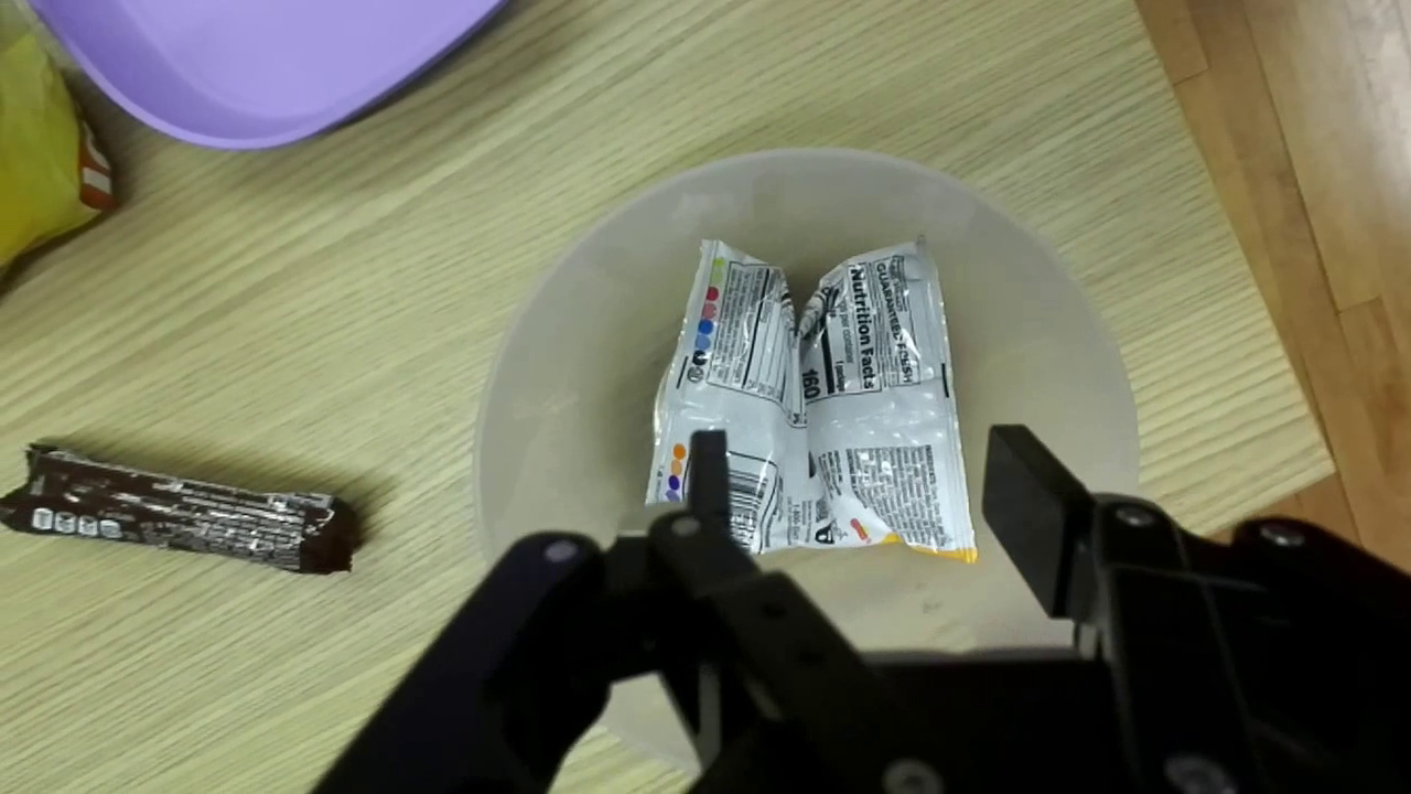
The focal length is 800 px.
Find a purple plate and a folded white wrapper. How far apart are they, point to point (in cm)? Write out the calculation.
Purple plate: pixel (277, 78), depth ≈ 30.2 cm
Folded white wrapper: pixel (876, 407), depth ≈ 28.9 cm
Offset across the image ≈ 25.4 cm
Depth offset = 30.2 - 28.9 = 1.3 cm
Straight-line distance = sqrt(offset across the image^2 + depth offset^2) = sqrt(25.4^2 + 1.3^2) = 25.4 cm
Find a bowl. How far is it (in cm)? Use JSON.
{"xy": [534, 330], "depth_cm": 24.0}
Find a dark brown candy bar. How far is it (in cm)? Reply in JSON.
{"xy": [181, 508], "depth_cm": 30.9}
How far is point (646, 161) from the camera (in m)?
0.31
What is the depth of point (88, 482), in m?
0.31
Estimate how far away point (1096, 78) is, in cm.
30.4
